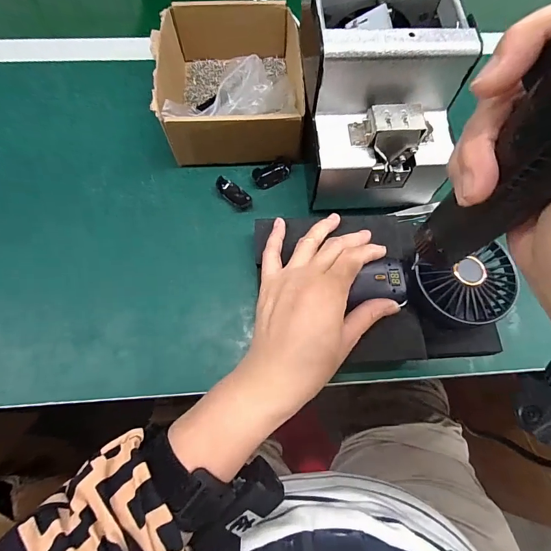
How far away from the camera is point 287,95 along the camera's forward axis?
404 mm

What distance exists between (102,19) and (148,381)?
1506 mm

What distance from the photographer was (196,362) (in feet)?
1.121

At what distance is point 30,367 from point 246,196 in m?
0.257

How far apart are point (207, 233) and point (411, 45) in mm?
247

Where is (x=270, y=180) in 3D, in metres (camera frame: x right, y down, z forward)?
(-0.005, -0.105, 0.399)

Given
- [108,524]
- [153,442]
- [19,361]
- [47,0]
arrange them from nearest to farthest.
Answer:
[108,524], [153,442], [19,361], [47,0]

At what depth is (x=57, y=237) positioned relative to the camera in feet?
1.264

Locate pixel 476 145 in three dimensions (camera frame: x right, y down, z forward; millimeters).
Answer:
(84, -55, 150)

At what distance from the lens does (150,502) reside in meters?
0.238

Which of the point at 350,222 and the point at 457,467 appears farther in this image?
the point at 457,467

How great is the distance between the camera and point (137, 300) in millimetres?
361

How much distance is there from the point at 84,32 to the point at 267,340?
150.5cm

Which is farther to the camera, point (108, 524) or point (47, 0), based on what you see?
point (47, 0)

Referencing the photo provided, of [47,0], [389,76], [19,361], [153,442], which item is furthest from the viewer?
[47,0]

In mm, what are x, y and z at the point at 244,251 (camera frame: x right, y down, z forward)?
(-31, -25, 377)

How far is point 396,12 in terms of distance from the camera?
32.6 cm

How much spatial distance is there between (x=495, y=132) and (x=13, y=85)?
540 millimetres

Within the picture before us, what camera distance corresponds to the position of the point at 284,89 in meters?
0.414

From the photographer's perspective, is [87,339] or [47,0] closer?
[87,339]

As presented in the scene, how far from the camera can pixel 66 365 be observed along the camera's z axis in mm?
345

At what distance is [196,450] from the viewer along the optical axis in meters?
0.251

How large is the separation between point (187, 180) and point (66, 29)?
1253 mm
